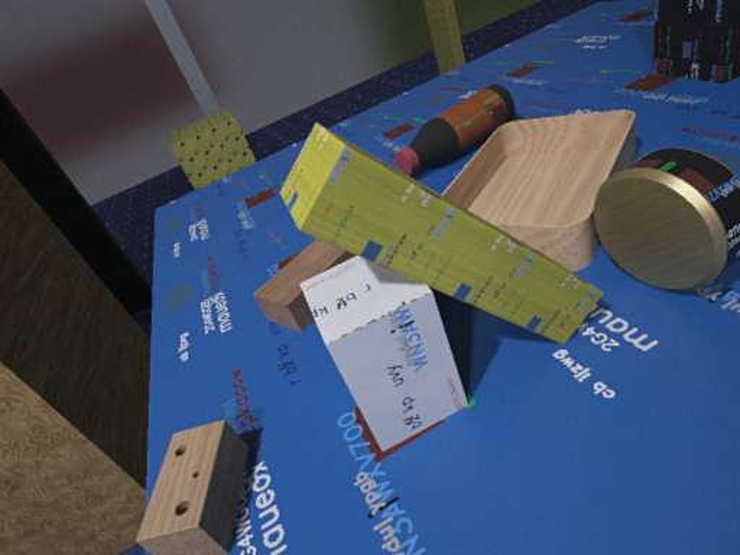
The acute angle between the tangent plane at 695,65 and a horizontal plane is 90 degrees.
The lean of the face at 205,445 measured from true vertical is 90 degrees.
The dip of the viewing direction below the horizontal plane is 33 degrees.
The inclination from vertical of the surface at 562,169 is 90 degrees.
